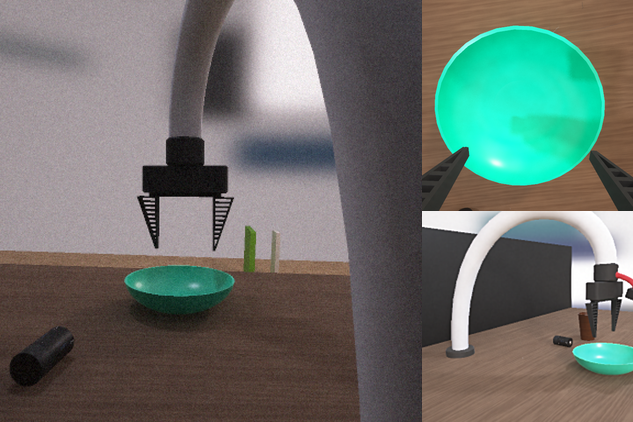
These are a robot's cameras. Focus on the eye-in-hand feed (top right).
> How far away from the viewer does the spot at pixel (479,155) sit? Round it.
roughly 7 in
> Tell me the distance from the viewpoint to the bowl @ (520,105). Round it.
roughly 7 in
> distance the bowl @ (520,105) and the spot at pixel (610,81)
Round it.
roughly 5 in
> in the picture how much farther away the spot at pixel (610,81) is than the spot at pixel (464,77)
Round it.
roughly 1 in
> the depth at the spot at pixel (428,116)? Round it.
roughly 8 in
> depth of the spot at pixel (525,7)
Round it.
roughly 6 in
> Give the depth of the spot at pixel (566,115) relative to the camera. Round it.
roughly 7 in
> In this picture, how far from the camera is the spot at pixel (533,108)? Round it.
roughly 8 in
